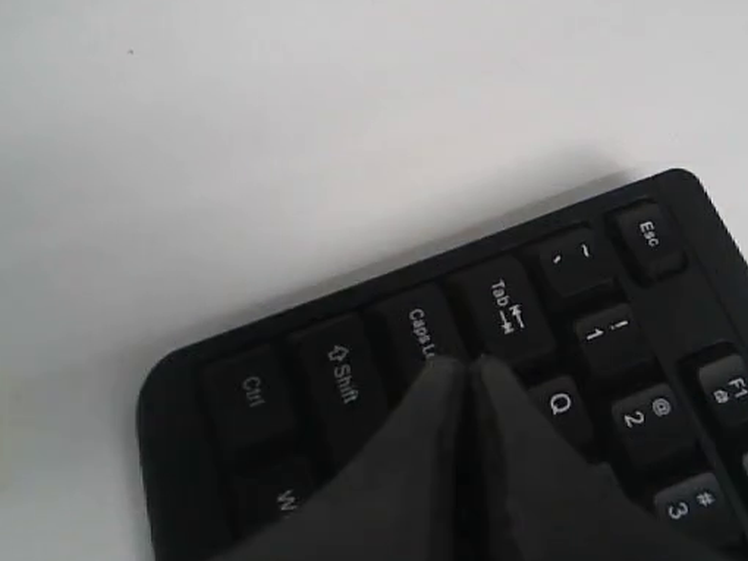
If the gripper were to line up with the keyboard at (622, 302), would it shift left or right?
right

